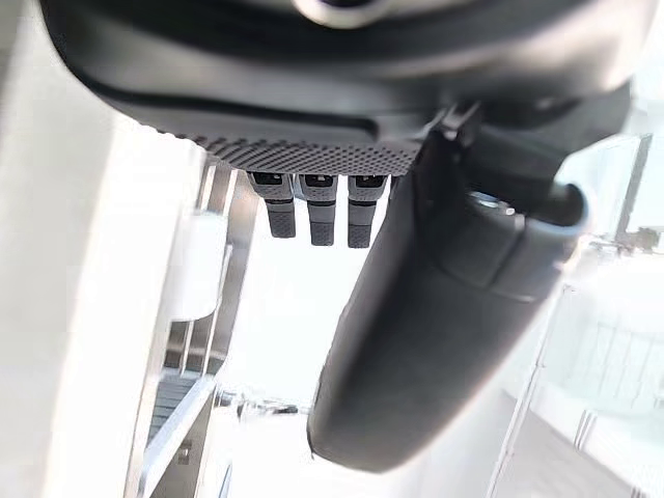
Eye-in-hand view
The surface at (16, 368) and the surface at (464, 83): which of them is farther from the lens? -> the surface at (16, 368)
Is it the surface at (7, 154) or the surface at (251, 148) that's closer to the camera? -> the surface at (251, 148)
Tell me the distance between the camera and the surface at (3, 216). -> 0.139 metres
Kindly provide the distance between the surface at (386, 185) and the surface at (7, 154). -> 0.174 metres
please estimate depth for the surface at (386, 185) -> 0.129 metres
